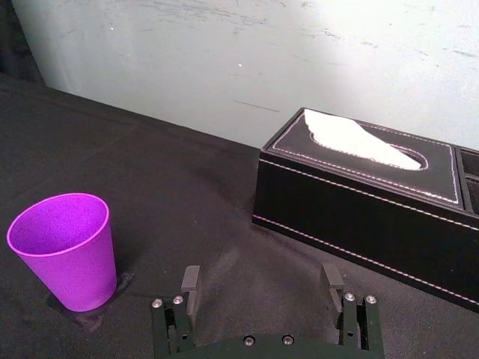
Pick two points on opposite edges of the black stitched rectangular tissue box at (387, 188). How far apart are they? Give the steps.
Physical span ≈ 15.0 cm
Edge pixels: (357, 263), (409, 134)
Span in the image = √((409 − 357)² + (263 − 134)²) = 139 px
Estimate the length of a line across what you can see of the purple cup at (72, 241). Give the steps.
Physical span ≈ 9.2 cm
Edge pixels: (37, 203), (115, 287)
Span in the image = √((115 − 37)² + (287 − 203)²) = 115 px
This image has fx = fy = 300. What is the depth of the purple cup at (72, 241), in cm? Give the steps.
Distance from the camera = focal length × physical span / span in the image = 300 × 9.2 / 115 = 24.0 cm
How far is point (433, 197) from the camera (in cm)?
23.4
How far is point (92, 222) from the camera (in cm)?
24.6
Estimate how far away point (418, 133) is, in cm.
59.2
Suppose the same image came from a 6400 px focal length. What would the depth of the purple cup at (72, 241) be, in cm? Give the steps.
Distance from the camera = focal length × physical span / span in the image = 6400 × 9.2 / 115 = 512.0 cm
